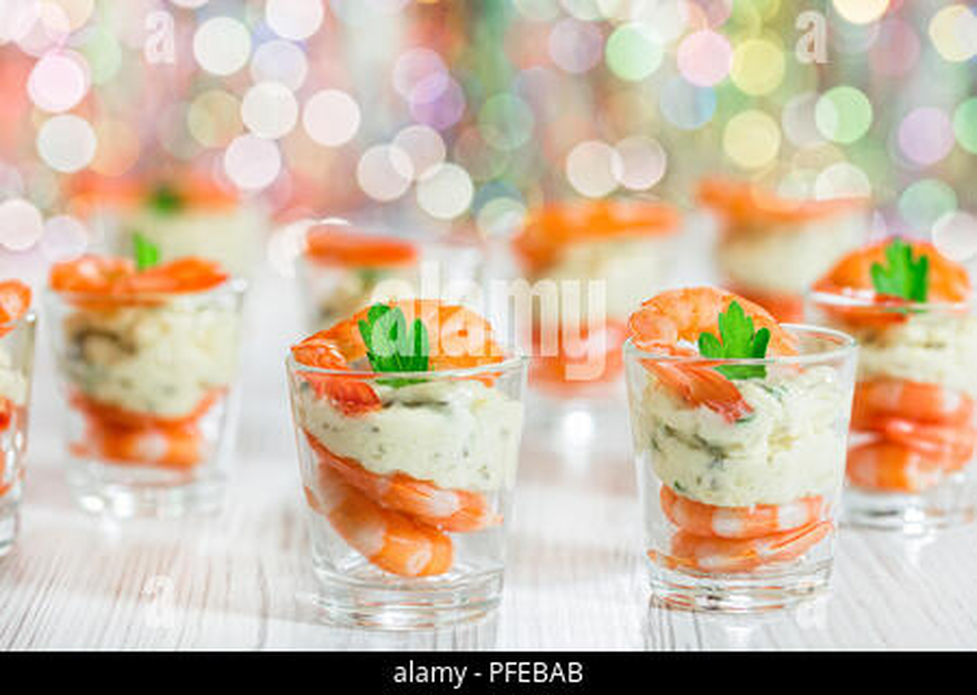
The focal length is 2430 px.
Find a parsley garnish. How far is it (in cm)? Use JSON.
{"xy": [394, 342], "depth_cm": 52.2}
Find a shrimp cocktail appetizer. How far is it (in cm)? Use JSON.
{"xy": [409, 461], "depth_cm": 51.4}
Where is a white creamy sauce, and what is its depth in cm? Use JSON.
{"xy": [426, 433], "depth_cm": 51.3}
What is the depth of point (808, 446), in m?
0.522
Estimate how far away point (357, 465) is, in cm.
51.7
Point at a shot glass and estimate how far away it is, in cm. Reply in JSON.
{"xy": [743, 474], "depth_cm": 51.7}
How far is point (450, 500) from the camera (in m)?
0.520
